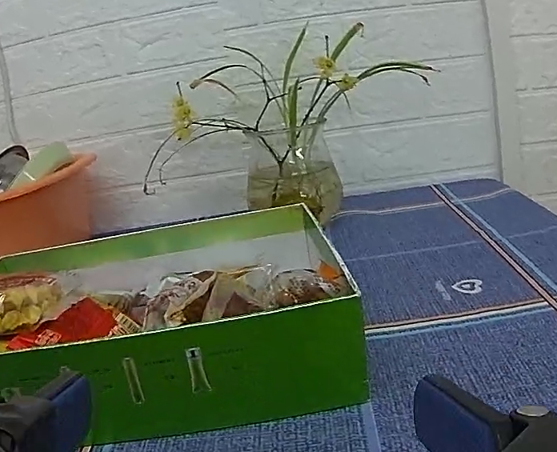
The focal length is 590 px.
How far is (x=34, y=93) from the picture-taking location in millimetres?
778

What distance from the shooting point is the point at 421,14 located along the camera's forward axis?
746mm

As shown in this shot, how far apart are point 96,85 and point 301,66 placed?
279 mm

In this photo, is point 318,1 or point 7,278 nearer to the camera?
point 7,278

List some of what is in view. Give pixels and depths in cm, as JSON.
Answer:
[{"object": "green box", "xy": [173, 378], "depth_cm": 31.9}]

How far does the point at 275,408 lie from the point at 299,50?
1.773 ft

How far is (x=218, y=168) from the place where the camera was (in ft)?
2.647

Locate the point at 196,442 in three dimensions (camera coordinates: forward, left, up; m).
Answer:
(0.324, 0.046, -0.124)

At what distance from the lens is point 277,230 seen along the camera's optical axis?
520 millimetres

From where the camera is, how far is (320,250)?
1.484 ft

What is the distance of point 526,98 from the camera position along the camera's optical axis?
0.772m

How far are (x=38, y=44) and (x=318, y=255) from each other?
540 millimetres

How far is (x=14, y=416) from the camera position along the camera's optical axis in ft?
0.302

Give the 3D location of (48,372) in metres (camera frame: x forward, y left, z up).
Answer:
(0.311, 0.129, -0.082)

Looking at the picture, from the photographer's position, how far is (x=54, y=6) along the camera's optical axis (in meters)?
0.744

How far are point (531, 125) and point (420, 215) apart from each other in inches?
10.13

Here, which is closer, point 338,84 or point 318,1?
point 338,84

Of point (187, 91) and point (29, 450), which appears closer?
point (29, 450)
